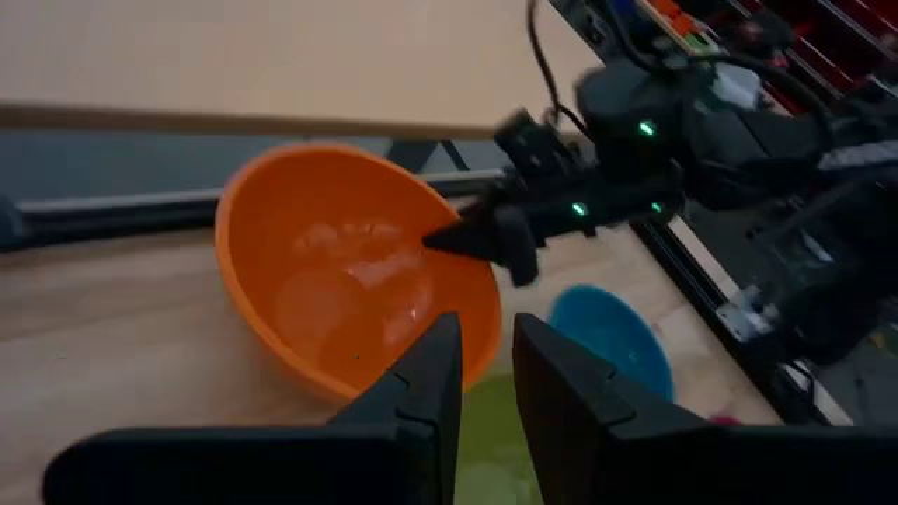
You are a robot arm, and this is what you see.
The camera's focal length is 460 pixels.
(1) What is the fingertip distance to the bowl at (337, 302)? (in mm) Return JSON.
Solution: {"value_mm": 304}
